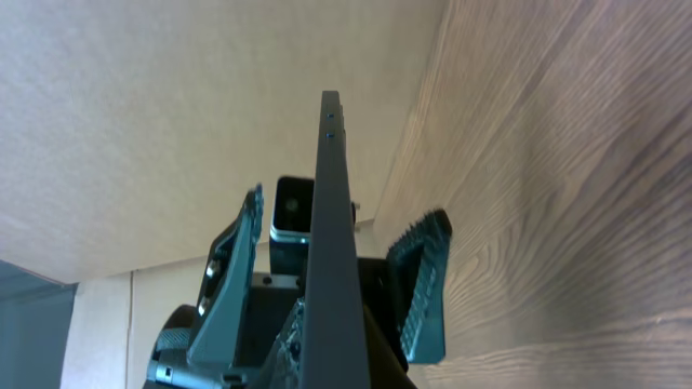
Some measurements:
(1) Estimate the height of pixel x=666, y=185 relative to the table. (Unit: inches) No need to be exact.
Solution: Measured up from the table, pixel x=666, y=185 is at 0 inches.
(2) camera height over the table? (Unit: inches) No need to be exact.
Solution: The lens's height over the table is 10 inches.
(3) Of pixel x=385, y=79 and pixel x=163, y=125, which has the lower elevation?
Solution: The one that's lower is pixel x=385, y=79.
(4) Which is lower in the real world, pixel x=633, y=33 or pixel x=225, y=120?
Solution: Of pixel x=633, y=33 and pixel x=225, y=120, pixel x=633, y=33 is lower.
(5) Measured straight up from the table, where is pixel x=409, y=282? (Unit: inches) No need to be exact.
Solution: Relative to the table, the height of pixel x=409, y=282 is 8 inches.
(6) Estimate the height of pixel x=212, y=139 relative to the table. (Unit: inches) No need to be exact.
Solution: Relative to the table, the height of pixel x=212, y=139 is 13 inches.
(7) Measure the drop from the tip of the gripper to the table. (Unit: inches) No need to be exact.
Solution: The fingertips are 10 inches off the table.
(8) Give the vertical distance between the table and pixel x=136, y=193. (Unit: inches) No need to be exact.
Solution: Measured up from the table, pixel x=136, y=193 is at 18 inches.
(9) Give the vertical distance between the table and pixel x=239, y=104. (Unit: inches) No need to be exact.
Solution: Measured up from the table, pixel x=239, y=104 is at 10 inches.
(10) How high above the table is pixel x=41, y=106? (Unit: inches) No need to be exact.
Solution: Relative to the table, the height of pixel x=41, y=106 is 19 inches.
